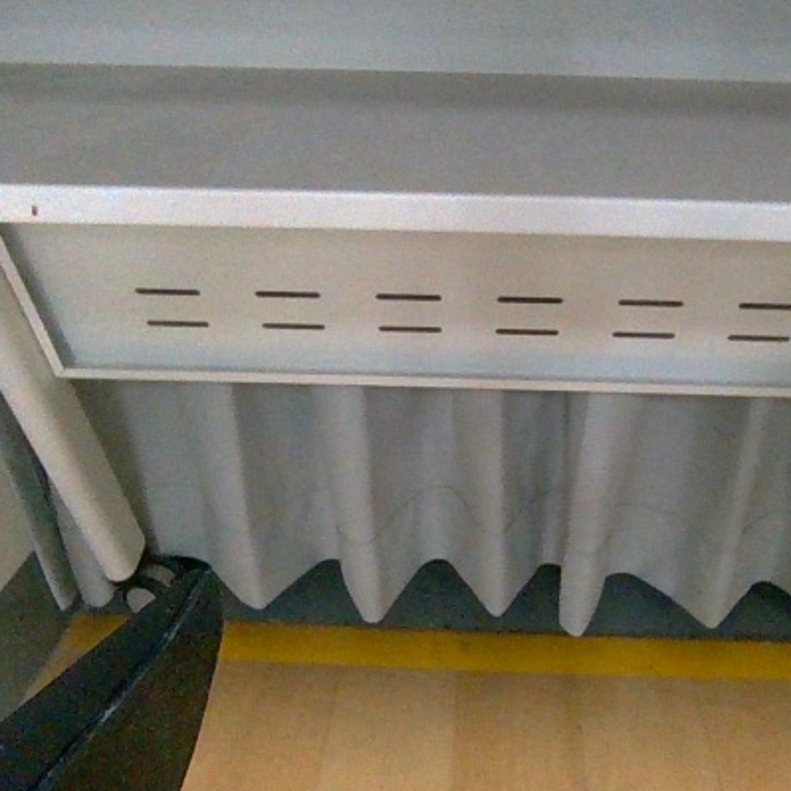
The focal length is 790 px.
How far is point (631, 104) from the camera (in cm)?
52.8
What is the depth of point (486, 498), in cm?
74.3
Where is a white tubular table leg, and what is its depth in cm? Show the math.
Position in the image: (44, 403)
Endpoints: (11, 405), (57, 379)
Apparent size = sqrt((57 - 11)**2 + (405 - 379)**2) = 53 px
Physical size ~ 3.8 cm
Distance = focal length * physical size / apparent size = 790 * 3.8 / 53 = 56.6 cm
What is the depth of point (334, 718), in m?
0.749
